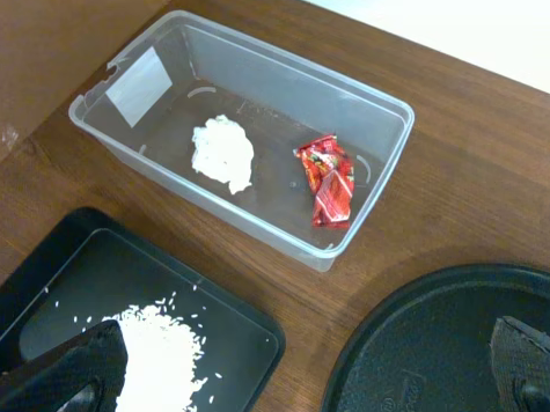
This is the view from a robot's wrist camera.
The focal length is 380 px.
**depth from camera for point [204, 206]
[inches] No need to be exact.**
17 in

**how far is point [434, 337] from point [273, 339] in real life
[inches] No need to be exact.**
6 in

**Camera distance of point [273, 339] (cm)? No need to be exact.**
37 cm

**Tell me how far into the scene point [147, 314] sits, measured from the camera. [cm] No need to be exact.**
40 cm

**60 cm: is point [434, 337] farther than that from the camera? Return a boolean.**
false

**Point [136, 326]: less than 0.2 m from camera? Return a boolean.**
false

